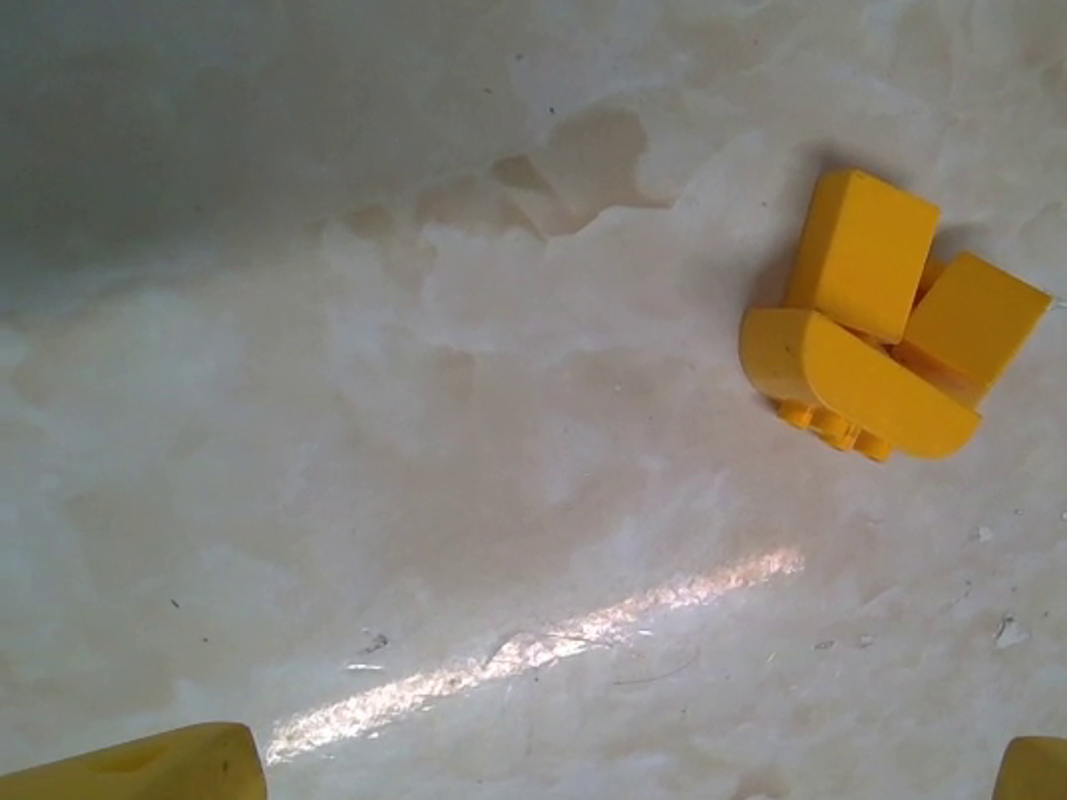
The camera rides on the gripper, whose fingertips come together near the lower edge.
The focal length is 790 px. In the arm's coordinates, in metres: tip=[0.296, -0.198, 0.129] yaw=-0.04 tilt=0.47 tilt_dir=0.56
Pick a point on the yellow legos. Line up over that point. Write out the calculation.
Yellow legos: at (886, 329)
Where the gripper would land: (451, 537)
Error right in the picture ≈ 0.116 m
Error up in the picture ≈ 0.052 m
Picture right, in the arm's axes = (cos(yaw), sin(yaw)) = (cos(-0.04), sin(-0.04)) = (0.999, -0.040)
Picture up, in the arm's axes = (-sin(yaw), cos(yaw)) = (0.040, 0.999)
Move = error right × picture right + error up × picture up = 0.116 × (0.999, -0.040) + 0.052 × (0.040, 0.999) = (0.118, 0.047) m
Target = tip + move = (0.296, -0.198) + (0.118, 0.047) = (0.414, -0.151) m
Distance to move = √(0.118² + 0.047²) = 0.127 m
Lined up before the move (within 0.02 m)? 0.127 ≥ 0.02, so no
